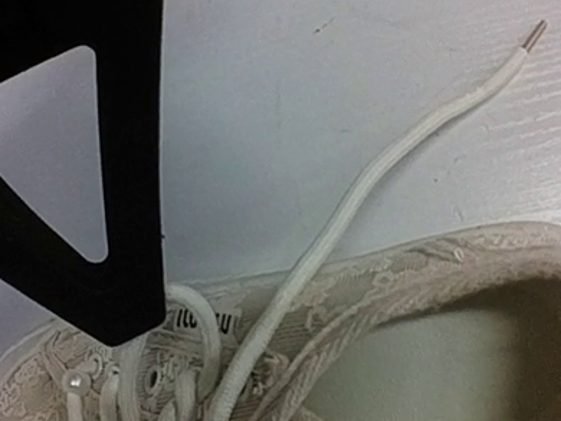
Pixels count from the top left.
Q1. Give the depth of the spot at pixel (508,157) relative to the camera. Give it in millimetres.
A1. It's 160 mm away.

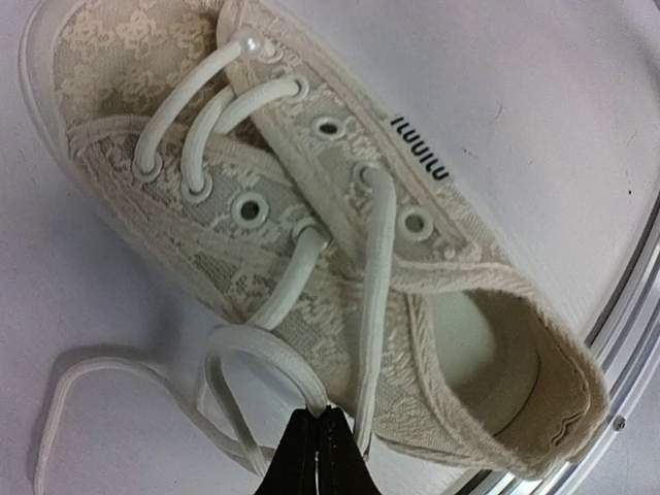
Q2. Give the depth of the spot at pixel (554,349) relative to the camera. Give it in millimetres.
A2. It's 86 mm away.

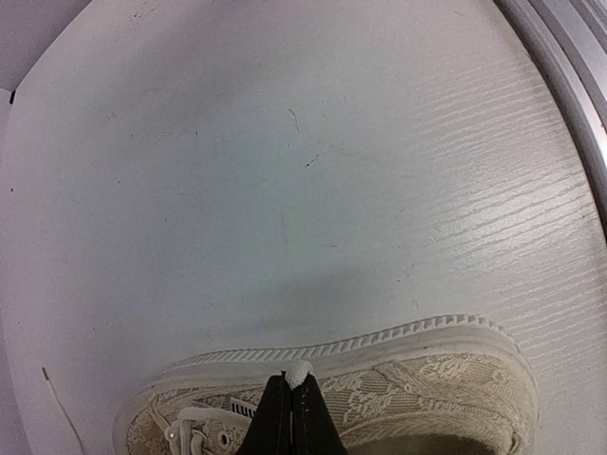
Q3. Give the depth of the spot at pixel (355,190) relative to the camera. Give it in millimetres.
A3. It's 168 mm away.

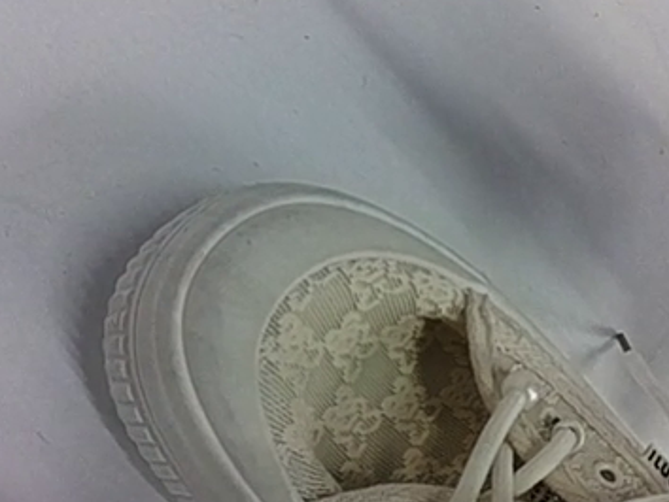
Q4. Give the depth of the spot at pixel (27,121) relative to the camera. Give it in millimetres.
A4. It's 177 mm away.

